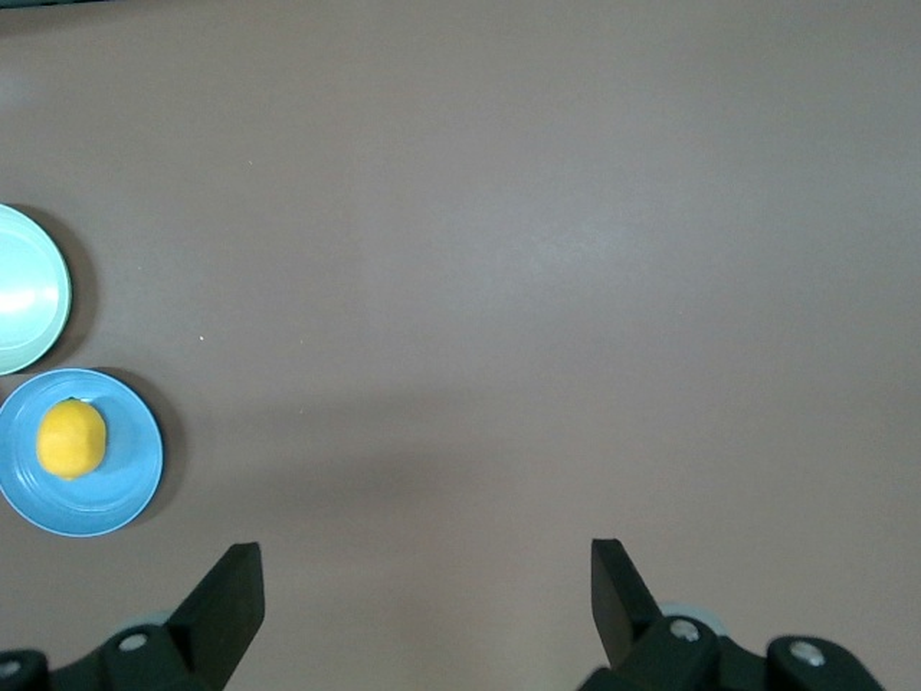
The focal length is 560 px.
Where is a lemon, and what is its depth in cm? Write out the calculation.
Location: (72, 431)
Opposite edges: (71, 399), (71, 478)
Span in the image = 478 − 399 = 79 px
True span ≈ 8.8 cm
Depth = focal length × true span ÷ span in the image = 560 × 8.8 ÷ 79 = 62.4 cm
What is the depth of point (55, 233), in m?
0.642
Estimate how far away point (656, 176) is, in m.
0.629
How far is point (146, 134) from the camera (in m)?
0.632
